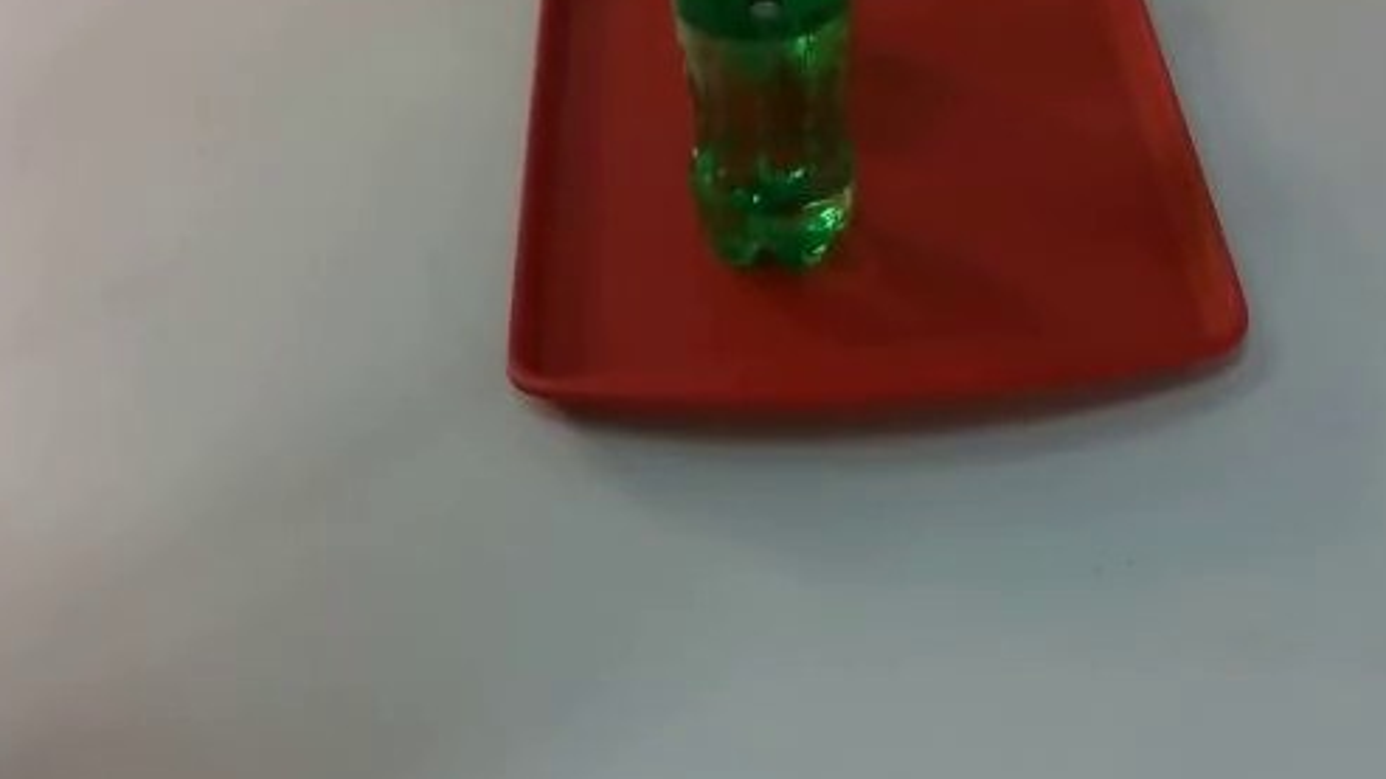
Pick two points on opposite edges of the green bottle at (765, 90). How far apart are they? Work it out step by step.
True size ≈ 5.4 cm
Opposite edges: (692, 92), (847, 89)
Apparent size = sqrt((847 - 692)^2 + (92 - 89)^2) = 155 px
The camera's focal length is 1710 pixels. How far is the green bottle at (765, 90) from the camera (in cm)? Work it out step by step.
Depth = focal length * true size / apparent size = 1710 * 5.4 / 155 = 59.6 cm
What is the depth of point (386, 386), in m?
0.609
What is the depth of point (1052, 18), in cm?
73.7
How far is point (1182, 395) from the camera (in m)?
0.581
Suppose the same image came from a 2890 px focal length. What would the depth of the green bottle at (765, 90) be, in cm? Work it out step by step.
Depth = focal length * true size / apparent size = 2890 * 5.4 / 155 = 100.7 cm
